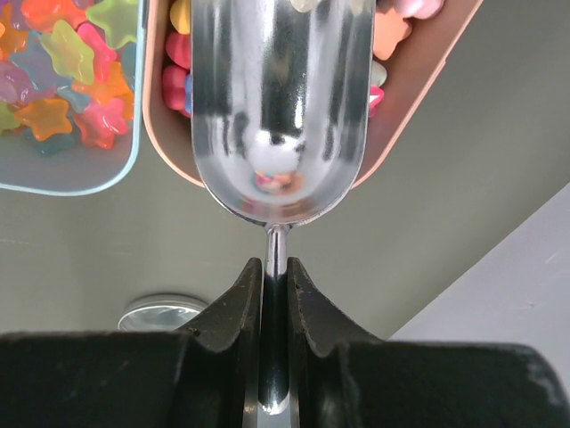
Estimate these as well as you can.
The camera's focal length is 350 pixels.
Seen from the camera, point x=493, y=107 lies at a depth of 19.0 cm.
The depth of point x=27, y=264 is 25.1 cm.
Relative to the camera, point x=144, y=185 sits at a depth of 20.7 cm.
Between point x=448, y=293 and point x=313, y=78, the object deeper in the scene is point x=448, y=293.
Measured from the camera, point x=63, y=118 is 15.6 cm away.
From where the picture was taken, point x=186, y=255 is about 26.1 cm away.
